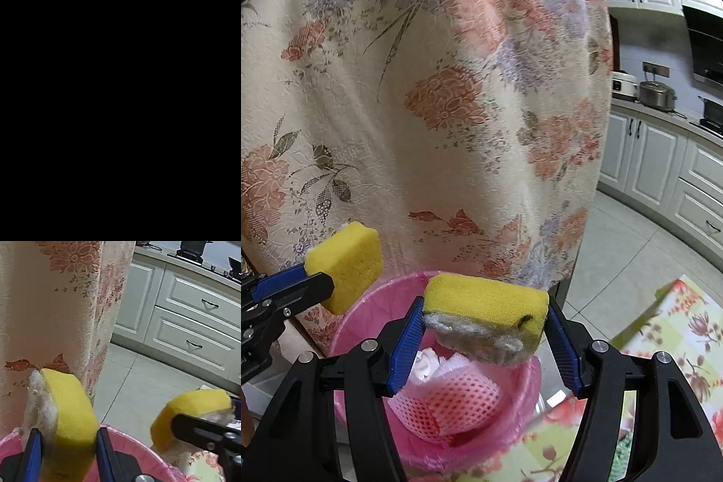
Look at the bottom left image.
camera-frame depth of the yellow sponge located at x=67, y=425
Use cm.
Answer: The yellow sponge located at x=67, y=425 sits about 11.1 cm away.
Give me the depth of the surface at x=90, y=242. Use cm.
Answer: Close to 23.1 cm.
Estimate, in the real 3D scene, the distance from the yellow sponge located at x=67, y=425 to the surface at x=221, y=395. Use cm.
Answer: That's roughly 14.0 cm.
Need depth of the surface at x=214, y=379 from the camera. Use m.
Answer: 1.845 m, roughly.
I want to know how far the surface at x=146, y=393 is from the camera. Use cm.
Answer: It's 155.8 cm away.
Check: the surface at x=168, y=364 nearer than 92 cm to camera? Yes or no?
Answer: no
